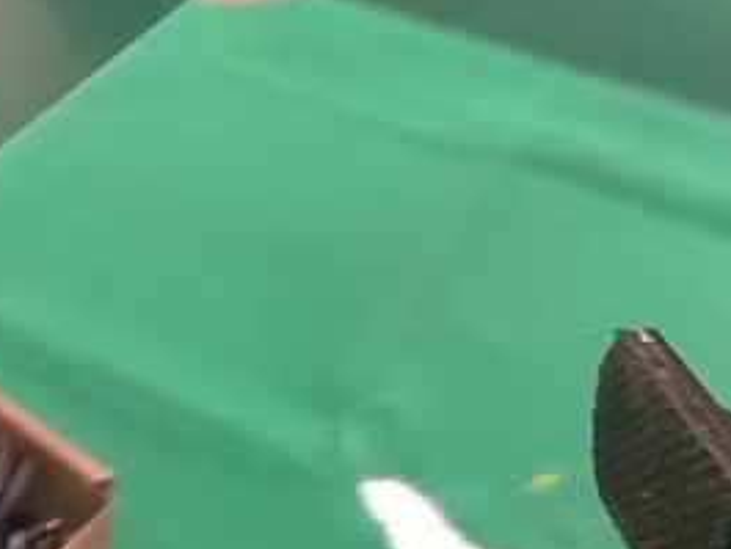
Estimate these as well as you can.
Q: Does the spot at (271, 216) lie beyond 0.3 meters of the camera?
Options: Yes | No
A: Yes
